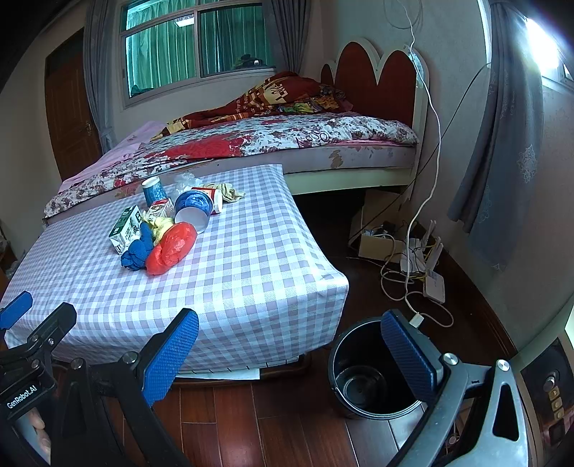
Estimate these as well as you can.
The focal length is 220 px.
Quick one: depth of the surface at (346, 250) (cm)? Leave out the unit.
Answer:
98.2
How far apart, point to point, are the surface at (197, 284) and the surface at (346, 250) (cm)? Leave out the unit.
Answer:
78.5
hey which is further back, the surface at (204, 127) or the surface at (123, 307)
Answer:
surface at (204, 127)
